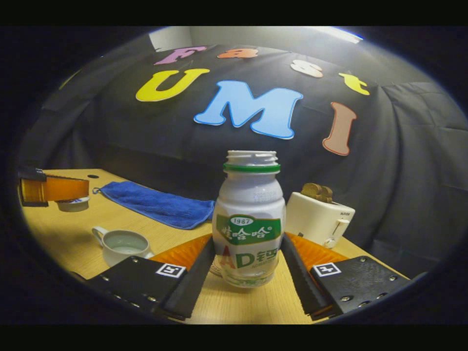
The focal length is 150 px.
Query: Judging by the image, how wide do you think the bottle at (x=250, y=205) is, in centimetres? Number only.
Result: 5.9
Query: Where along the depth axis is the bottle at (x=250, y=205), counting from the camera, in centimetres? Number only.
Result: 10.4
